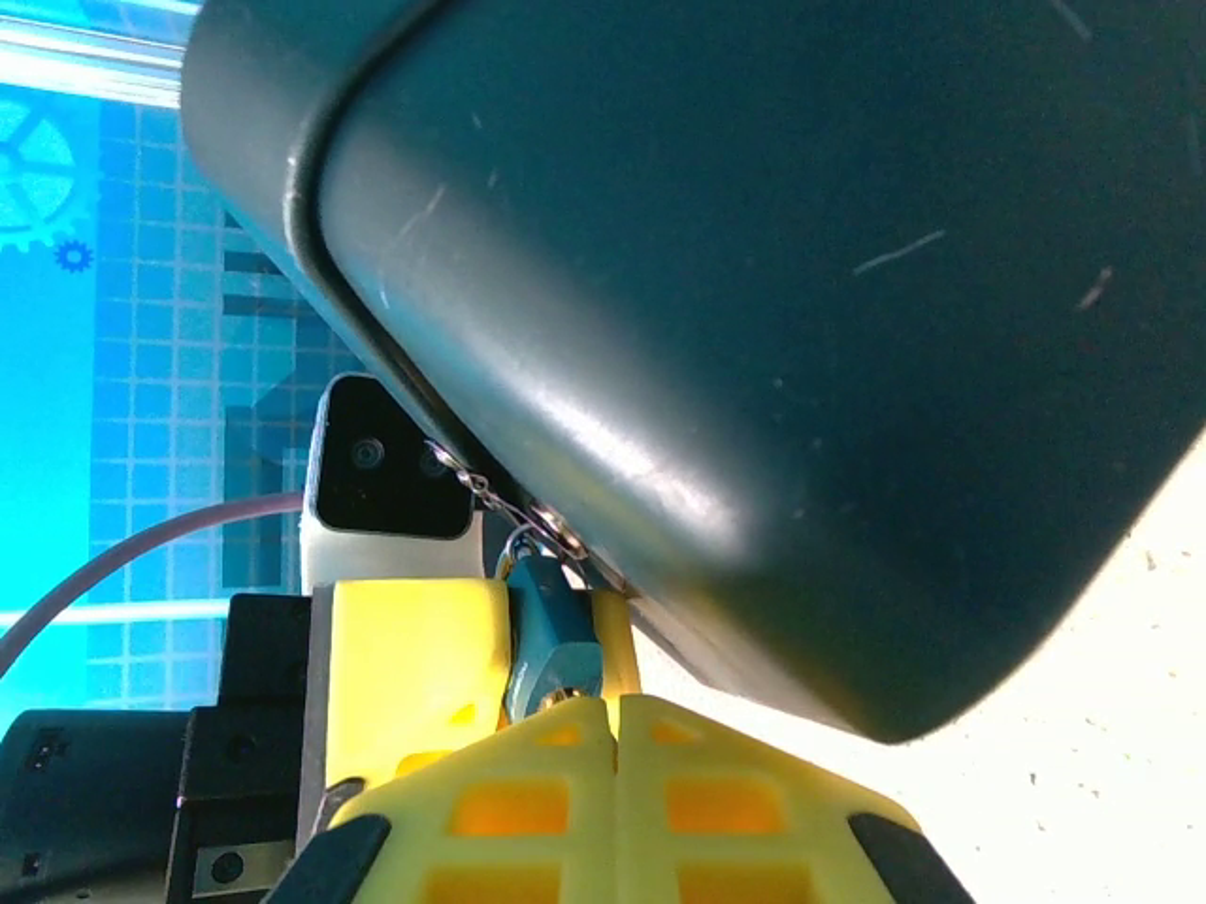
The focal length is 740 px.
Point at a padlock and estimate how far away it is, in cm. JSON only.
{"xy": [551, 650], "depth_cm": 10.6}
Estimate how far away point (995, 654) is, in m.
0.044
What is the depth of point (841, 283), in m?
0.044
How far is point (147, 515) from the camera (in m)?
0.683
